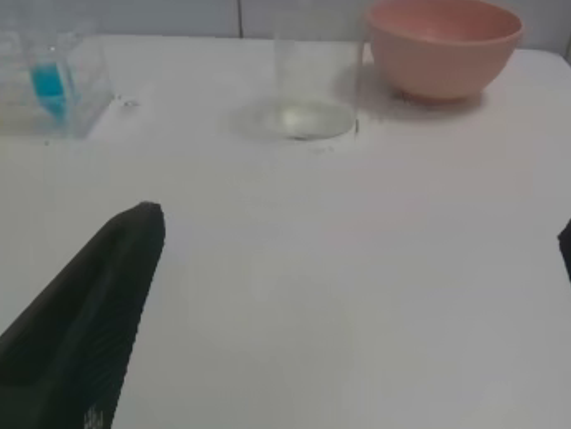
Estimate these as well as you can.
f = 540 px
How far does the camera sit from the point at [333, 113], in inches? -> 18.3 in.
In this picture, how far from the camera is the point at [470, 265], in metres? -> 0.345 m.
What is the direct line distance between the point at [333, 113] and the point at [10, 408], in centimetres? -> 41.7 cm.
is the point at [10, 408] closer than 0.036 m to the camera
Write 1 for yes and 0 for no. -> 0
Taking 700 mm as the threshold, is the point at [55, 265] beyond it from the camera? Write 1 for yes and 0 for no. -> 0
